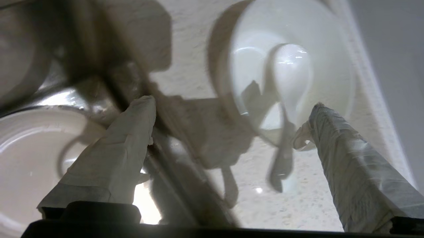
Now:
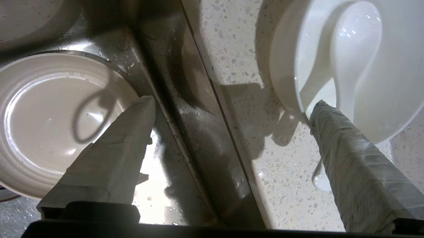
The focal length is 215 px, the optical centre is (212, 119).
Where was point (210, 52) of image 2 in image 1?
[162, 95]
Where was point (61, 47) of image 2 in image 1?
[34, 103]
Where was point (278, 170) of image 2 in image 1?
[246, 189]
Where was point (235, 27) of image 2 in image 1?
[181, 71]
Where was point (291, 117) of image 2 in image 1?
[248, 138]
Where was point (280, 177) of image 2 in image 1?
[249, 195]
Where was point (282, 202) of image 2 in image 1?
[256, 218]
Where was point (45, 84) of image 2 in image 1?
[21, 140]
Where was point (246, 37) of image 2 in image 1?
[192, 77]
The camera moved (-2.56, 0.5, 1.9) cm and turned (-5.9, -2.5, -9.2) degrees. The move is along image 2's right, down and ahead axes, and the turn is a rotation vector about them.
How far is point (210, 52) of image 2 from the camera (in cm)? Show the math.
In image 1: (162, 95)
Lens distortion: small
Corrected for the turn = (162, 95) rotated by (5.9, 2.5, 9.2) degrees = (177, 66)
Disparity in x = 177 - 210 = -33 px
Pixels from centre = 177 - 212 = -35 px
Depth = (focal length · move right - pixels from centre · move ahead) / disparity = (215 · (-2.56) - (-35) · 1.9) / (-33) = (-550.4 - (-66.5)) / (-33) = -483.9 / (-33) = 14.7 cm
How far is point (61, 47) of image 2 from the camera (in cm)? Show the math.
In image 1: (34, 103)
Lens distortion: small
Corrected for the turn = (34, 103) rotated by (5.9, 2.5, 9.2) degrees = (52, 54)
Disparity in x = 52 - 61 = -9 px, too small to triangulate
Depth by eye ≈ 28.9 cm
